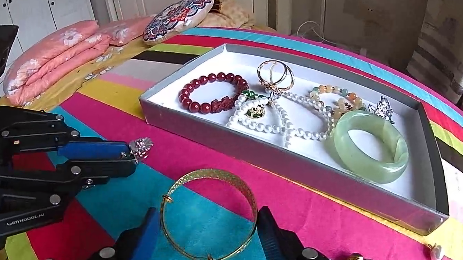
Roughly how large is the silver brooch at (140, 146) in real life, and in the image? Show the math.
True size: about 1.8 cm
Endpoints: (138, 138), (145, 158)
Apparent size = sqrt((145 - 138)^2 + (158 - 138)^2) = 21 px
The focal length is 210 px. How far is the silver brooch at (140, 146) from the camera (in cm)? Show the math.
Depth = focal length * true size / apparent size = 210 * 1.8 / 21 = 18.0 cm
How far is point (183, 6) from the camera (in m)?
0.763
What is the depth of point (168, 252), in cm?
12.7
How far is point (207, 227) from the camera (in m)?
0.137
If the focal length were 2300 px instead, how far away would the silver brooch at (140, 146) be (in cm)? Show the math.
Depth = focal length * true size / apparent size = 2300 * 1.8 / 21 = 197.1 cm
